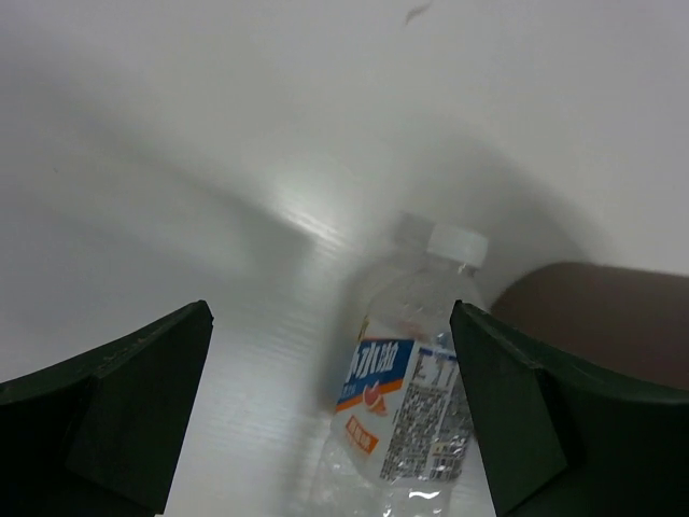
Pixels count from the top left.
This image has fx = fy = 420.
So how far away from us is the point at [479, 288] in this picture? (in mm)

The point at [479, 288] sits about 275 millimetres away.

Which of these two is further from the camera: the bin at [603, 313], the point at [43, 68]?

I'd go with the bin at [603, 313].

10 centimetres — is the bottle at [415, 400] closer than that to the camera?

no

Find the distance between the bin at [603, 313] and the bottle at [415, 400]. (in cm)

Roughly 10.5 centimetres.

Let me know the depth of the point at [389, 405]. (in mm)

201 millimetres.

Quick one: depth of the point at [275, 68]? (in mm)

209 millimetres from the camera.

